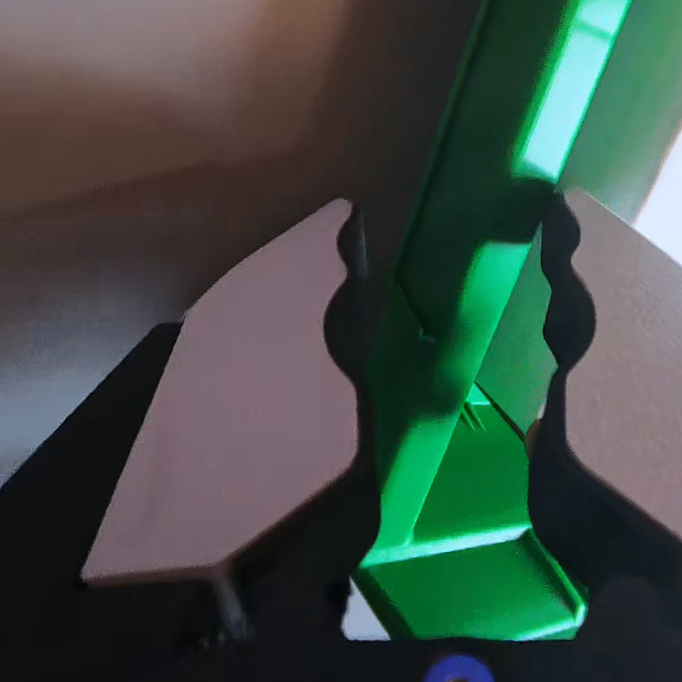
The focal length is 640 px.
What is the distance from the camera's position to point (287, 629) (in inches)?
2.49

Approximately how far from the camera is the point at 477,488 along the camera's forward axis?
0.177m

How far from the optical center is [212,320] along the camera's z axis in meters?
0.100

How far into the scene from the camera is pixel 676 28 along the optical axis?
11.7 cm

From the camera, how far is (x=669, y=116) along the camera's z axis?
0.120 meters
